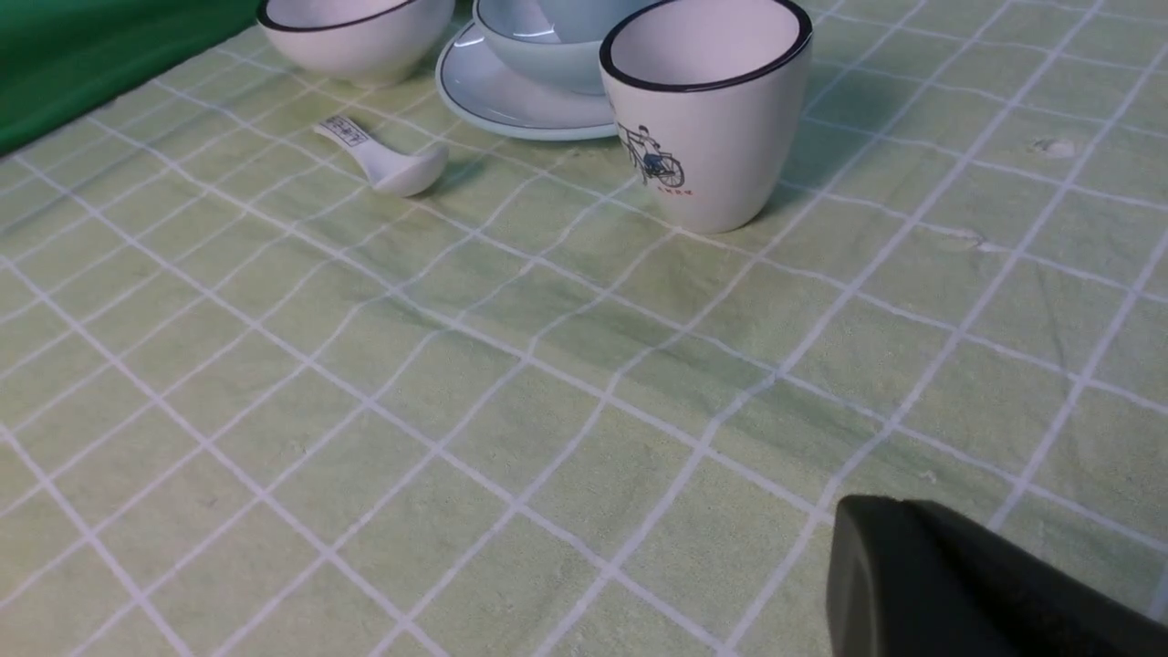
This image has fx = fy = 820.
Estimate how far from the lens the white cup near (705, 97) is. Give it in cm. 28 cm
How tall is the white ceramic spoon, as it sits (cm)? 2 cm
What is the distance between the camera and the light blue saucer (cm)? 45 cm
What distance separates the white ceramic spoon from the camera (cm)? 41 cm
